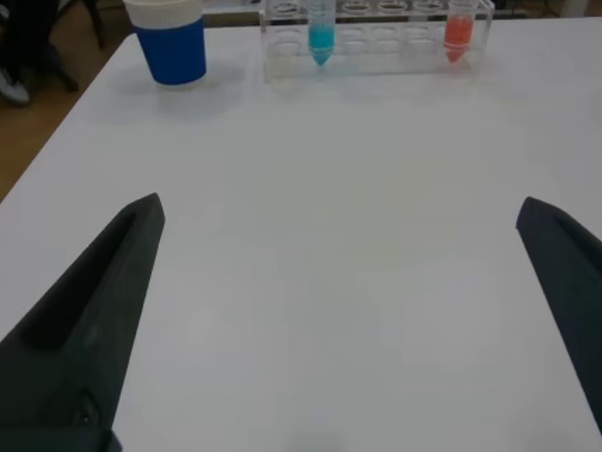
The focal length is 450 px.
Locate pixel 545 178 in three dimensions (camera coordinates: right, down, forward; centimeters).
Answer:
(19.6, -3.8, 35.9)

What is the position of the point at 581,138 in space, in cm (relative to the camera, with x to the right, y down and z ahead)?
(25.1, -7.8, 40.0)

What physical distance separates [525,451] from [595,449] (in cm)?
3.3

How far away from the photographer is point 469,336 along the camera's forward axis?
25.7 cm

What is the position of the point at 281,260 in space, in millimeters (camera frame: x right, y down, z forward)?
(-13, 23, 304)

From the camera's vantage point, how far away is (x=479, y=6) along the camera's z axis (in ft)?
1.528

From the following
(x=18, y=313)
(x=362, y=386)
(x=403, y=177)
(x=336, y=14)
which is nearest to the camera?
(x=362, y=386)

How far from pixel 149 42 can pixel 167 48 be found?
18mm

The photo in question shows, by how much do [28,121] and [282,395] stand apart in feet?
6.817

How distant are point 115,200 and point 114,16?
9.914ft

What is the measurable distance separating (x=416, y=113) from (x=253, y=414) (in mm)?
325

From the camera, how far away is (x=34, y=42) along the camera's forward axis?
1.943m

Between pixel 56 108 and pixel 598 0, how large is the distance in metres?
3.158

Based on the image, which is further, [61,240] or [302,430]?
[61,240]

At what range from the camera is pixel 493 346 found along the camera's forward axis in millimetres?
252

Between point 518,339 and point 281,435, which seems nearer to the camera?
point 281,435

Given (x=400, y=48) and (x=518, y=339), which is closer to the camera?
(x=518, y=339)

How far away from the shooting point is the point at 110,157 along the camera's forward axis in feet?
1.313

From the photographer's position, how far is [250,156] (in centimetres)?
39.4

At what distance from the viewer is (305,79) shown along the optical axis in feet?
1.633

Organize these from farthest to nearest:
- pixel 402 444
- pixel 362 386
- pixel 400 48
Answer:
pixel 400 48, pixel 362 386, pixel 402 444

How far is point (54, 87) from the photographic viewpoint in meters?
2.130

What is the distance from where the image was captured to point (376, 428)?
0.727 feet
